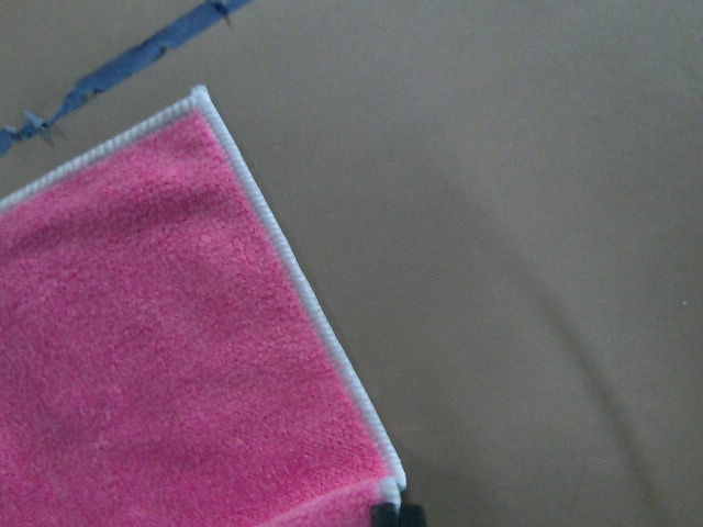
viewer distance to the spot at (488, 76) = 0.20 m.
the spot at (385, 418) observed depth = 0.21 m.
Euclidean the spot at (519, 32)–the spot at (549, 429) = 0.16 m.
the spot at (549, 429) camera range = 0.20 m.
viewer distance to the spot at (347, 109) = 0.21 m.
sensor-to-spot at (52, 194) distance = 0.22 m.
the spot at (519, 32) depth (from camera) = 0.20 m.
